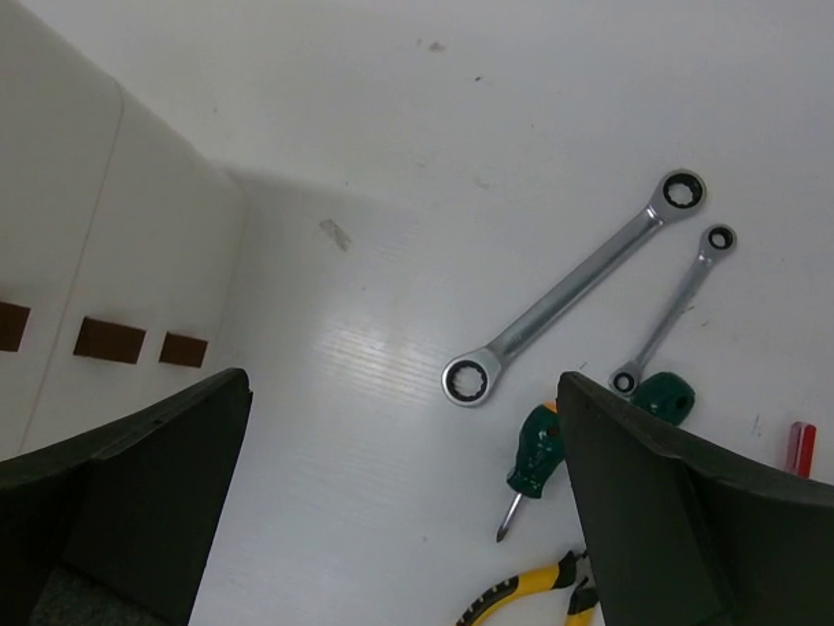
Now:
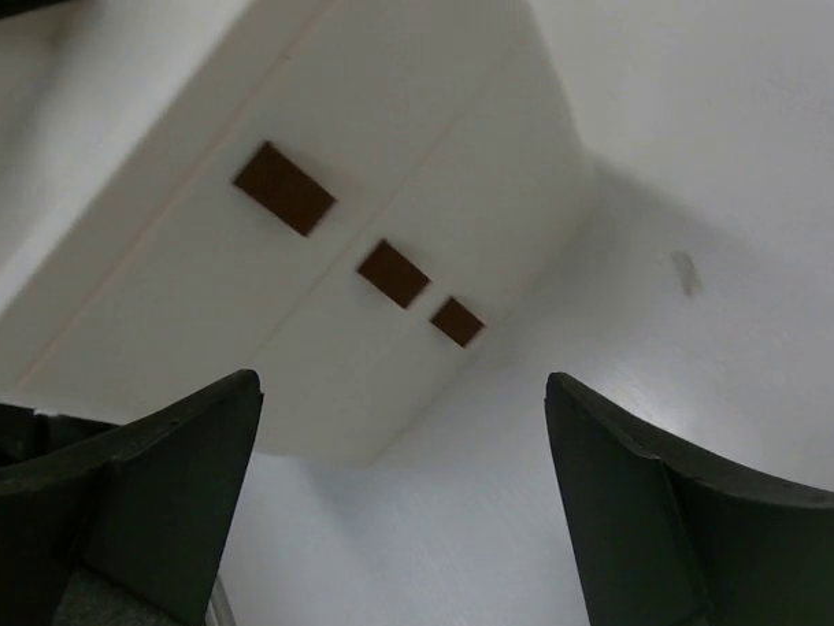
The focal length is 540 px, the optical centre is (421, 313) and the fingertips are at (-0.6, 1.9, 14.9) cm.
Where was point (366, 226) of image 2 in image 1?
[64, 315]
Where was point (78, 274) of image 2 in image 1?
out of view
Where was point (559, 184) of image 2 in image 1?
[208, 204]
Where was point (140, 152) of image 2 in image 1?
out of view
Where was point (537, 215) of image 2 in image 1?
[204, 236]
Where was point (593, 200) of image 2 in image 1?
[241, 203]
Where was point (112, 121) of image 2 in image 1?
out of view
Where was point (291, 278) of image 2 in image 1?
[18, 392]
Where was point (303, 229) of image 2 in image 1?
[11, 346]
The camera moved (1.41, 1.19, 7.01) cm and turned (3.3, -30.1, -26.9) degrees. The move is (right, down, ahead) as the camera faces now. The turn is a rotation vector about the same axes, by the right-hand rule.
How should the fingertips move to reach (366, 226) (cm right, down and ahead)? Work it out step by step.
Same point in image 1: (64, 315)
Lens distortion: small
Corrected for the turn = (64, 315) rotated by (-3.3, 30.1, 26.9) degrees = (405, 267)
Shift in y = 267 - 226 = 41 px
Pixels from centre = 267 - 313 = -46 px
Depth = (focal length * move down - pixels from centre * move ahead) / shift = (540 * 1.19 - (-46) * 7.01) / 41 = (642.6 - (-322.46)) / 41 = 965.06 / 41 = 23.5 cm
Right of the camera = (x - centre x) * depth / focal length = (366 - 421) * 23.5 / 540 = -2.4 cm
Down from the camera = (y - centre y) * depth / focal length = (226 - 313) * 23.5 / 540 = -3.8 cm
From the fingertips = (right, down, depth) - fingertips = (-2.4, -3.8, 23.5) - (-0.6, 1.9, 14.9) = (-1.8, -5.7, 8.6) cm
Between the fingers? no
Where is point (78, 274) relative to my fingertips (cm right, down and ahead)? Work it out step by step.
Same point in image 1: out of view, so can't triangulate
Depth by eye ≈ 18.3 cm
Right of the camera ≈ -11.8 cm
Down from the camera ≈ -1.3 cm
From the fingertips = (right, down, depth) - fingertips = (-11.8, -1.3, 18.3) - (-0.6, 1.9, 14.9) = (-11.2, -3.2, 3.4) cm
Between the fingers? no
